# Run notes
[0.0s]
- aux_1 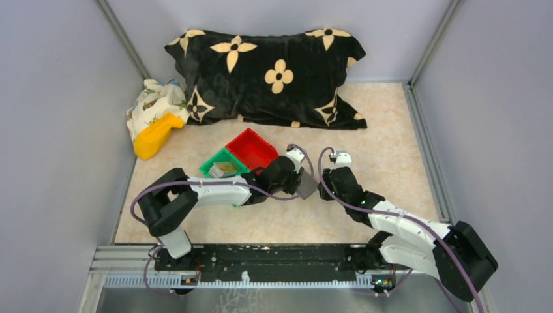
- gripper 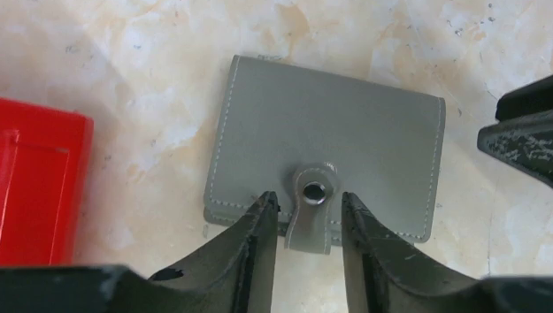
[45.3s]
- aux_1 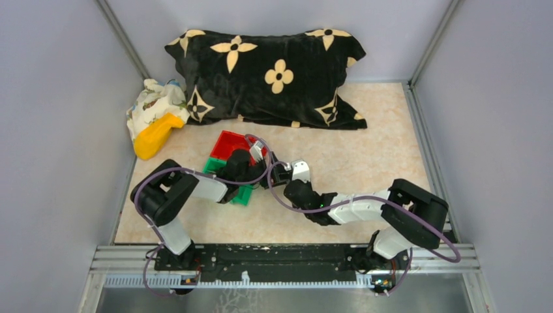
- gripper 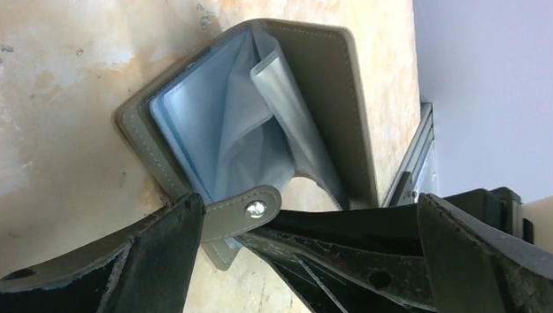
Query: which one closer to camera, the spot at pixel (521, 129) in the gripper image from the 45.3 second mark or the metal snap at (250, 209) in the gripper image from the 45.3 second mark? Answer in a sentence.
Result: The metal snap at (250, 209) in the gripper image from the 45.3 second mark sits closer.
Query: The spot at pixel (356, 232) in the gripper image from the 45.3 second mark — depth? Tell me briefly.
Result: Close to 6.8 inches.
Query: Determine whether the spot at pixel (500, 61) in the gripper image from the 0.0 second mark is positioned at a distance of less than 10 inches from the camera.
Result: Yes.
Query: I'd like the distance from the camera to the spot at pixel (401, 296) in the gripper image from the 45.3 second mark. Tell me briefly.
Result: Somewhere near 5.7 inches.
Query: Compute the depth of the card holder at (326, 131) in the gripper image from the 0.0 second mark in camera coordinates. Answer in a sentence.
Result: It's about 6.8 inches away.
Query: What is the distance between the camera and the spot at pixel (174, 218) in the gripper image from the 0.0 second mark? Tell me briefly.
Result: 7.4 inches, roughly.
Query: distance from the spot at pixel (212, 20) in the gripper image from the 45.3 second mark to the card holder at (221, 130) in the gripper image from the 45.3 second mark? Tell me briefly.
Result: Somewhere around 2.3 inches.
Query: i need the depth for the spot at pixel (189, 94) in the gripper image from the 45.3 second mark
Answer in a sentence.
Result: The spot at pixel (189, 94) in the gripper image from the 45.3 second mark sits about 6.5 inches away.
